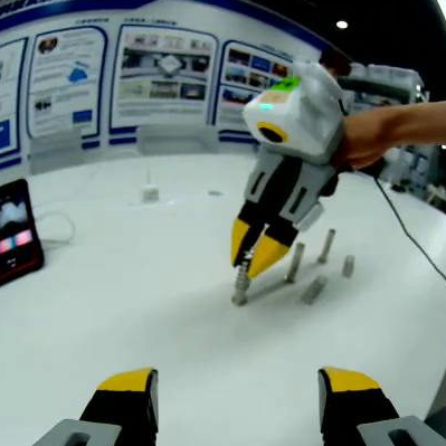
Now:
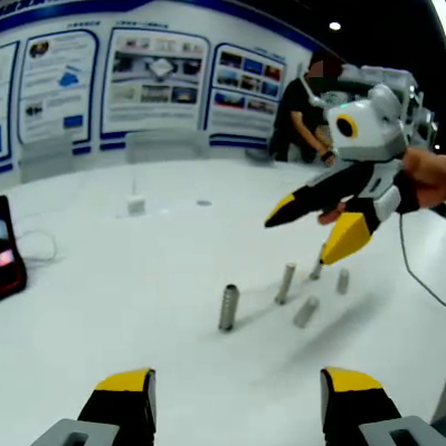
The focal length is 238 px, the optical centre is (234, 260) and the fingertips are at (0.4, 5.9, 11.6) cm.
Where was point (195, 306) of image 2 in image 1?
[203, 289]
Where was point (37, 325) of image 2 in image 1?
[53, 302]
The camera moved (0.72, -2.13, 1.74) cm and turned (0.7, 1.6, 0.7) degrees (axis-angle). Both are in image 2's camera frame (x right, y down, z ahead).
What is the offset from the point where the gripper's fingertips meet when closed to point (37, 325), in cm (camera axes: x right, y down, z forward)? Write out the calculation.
Match in image 1: (53, 302)
Lens distortion: too large to triangulate
Depth by eye ≈ 19.7 cm
Right of the camera ≈ -22.8 cm
Down from the camera ≈ 7.6 cm
Offset = (right, down, depth) - fingertips = (-22.8, 7.6, 19.7) - (0.4, 5.9, 11.6) = (-23.2, 1.7, 8.1) cm
Would the fingertips close on that exact spot? no
